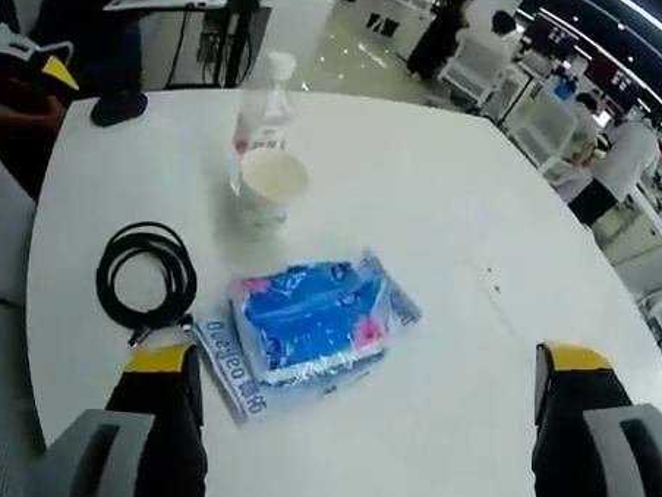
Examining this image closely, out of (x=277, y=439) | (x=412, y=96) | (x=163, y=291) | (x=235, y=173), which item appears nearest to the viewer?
(x=277, y=439)

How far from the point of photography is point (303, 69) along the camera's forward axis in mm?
1915

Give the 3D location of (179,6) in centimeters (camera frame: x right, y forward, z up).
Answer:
(-31.0, 40.3, 44.3)

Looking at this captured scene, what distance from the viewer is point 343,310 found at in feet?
0.906

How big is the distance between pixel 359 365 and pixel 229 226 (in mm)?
206

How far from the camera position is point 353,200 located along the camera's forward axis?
1.435 feet

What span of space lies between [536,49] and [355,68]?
2068 millimetres

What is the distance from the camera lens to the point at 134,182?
326 millimetres

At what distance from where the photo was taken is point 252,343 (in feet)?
0.803

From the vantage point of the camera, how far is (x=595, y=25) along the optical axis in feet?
8.462

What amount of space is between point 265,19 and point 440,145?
63.48 inches

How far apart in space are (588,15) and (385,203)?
5.820m

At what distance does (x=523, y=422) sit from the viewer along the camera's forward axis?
29.1 centimetres

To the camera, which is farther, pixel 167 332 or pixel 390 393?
pixel 390 393

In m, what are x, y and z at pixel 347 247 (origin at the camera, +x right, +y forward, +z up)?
(0.021, 0.383, 0.002)

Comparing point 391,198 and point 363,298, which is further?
point 391,198

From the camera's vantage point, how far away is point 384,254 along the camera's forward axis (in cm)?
39.4
